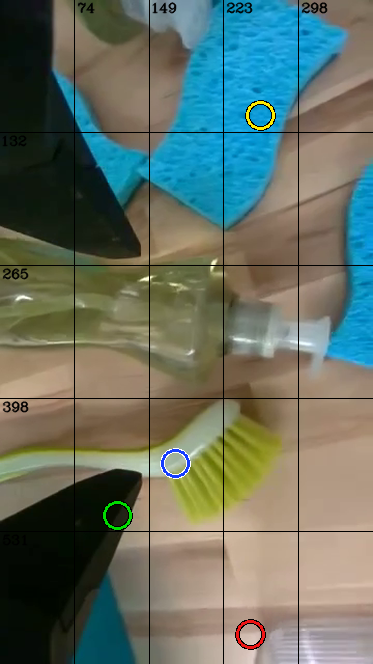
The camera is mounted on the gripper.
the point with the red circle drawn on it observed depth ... 207 mm.
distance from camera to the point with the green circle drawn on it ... 85 mm.
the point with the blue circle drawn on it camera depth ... 182 mm.
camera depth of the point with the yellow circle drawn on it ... 169 mm.
